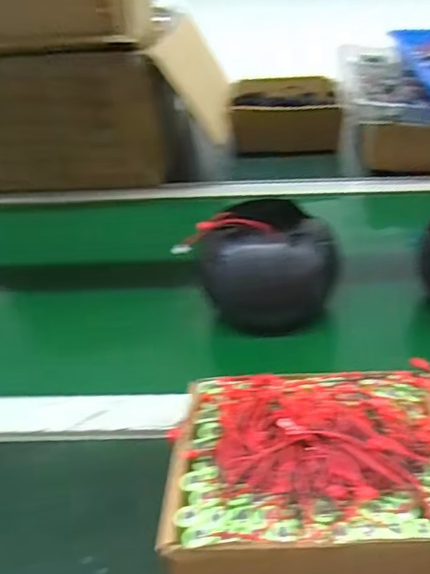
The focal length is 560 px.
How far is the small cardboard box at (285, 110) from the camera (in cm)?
99.1
